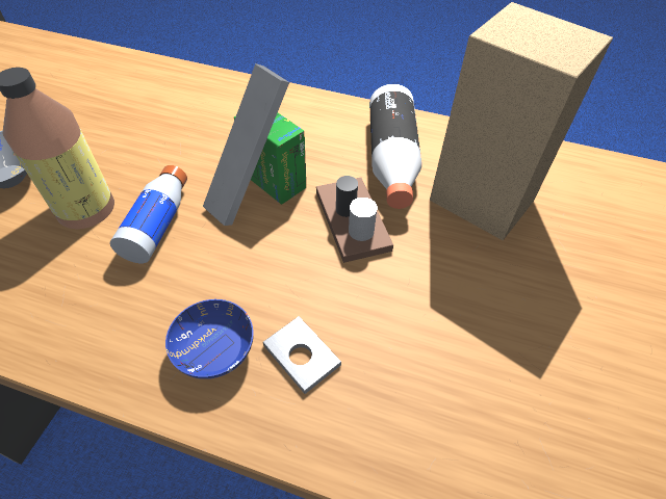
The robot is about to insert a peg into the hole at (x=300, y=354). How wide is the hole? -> 1 inch
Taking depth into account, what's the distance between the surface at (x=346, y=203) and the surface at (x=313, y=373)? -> 8 inches
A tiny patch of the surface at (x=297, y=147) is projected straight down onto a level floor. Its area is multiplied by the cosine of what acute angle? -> 90°
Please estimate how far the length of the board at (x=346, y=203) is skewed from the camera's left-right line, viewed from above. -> 73°
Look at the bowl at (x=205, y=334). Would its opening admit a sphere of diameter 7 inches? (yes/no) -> no
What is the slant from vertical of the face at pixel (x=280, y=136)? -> 89°
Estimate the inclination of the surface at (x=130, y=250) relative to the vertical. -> 0°
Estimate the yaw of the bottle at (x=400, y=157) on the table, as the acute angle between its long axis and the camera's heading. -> 0°
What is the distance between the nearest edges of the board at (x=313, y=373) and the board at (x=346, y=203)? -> 3 inches
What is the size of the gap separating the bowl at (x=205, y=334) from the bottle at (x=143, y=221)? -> 3 inches
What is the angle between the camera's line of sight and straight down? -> 38°
